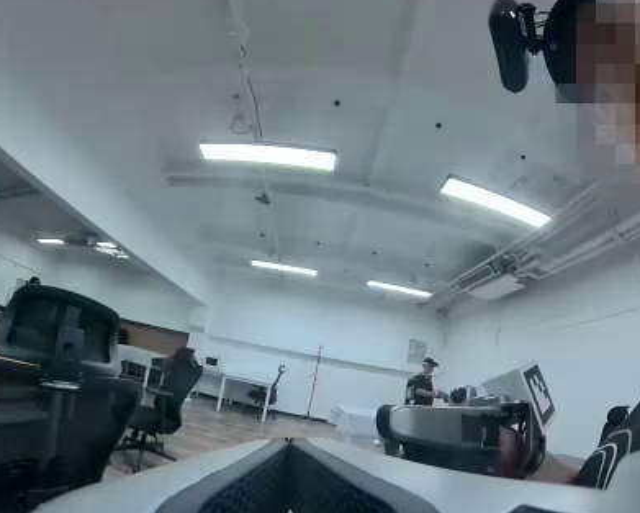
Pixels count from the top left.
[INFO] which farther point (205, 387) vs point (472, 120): point (205, 387)
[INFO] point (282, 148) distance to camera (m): 2.20
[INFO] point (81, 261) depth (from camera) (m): 5.08
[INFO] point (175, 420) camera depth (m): 1.68
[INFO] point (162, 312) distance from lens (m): 5.04
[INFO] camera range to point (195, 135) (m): 3.04
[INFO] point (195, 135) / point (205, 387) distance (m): 4.84
